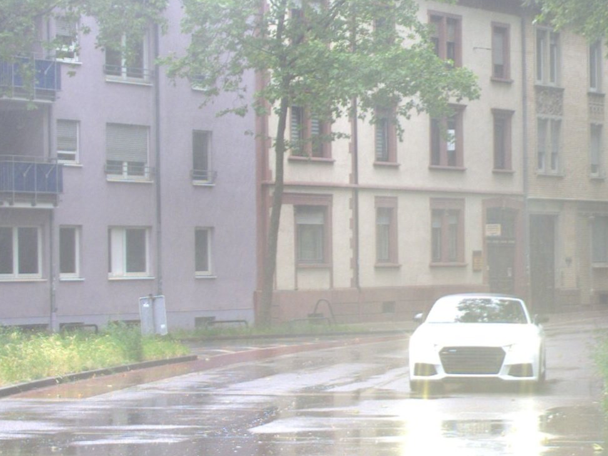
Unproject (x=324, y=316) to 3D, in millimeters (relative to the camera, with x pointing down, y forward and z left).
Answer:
(2484, 60968, -583)

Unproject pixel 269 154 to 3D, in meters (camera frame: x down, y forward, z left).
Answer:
(-2.19, 64.77, 1.03)

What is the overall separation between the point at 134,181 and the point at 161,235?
7.11 ft

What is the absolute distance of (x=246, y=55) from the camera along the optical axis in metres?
63.9

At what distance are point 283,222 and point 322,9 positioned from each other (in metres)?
8.35

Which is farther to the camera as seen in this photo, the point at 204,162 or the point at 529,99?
the point at 529,99

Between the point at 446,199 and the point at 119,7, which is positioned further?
the point at 446,199

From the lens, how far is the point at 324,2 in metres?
58.2

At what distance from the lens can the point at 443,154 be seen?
239ft

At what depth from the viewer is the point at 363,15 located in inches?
2373

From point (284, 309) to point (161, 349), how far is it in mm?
21917

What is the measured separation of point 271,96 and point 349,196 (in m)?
4.87

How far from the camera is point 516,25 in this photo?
253 ft

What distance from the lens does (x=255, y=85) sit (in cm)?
5615

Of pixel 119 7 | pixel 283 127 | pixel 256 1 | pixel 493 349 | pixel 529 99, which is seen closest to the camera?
pixel 493 349

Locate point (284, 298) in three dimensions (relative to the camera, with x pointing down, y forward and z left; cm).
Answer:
(195, 5987, 56)

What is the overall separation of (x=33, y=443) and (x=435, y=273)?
50.4 metres

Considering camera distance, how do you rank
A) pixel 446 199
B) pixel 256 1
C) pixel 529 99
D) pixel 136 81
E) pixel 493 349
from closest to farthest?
pixel 493 349
pixel 256 1
pixel 136 81
pixel 446 199
pixel 529 99

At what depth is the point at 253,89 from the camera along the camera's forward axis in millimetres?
56306

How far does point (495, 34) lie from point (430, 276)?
9608 millimetres

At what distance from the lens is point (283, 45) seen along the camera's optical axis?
5840 centimetres

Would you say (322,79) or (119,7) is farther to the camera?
(322,79)

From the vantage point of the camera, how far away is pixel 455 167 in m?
73.5
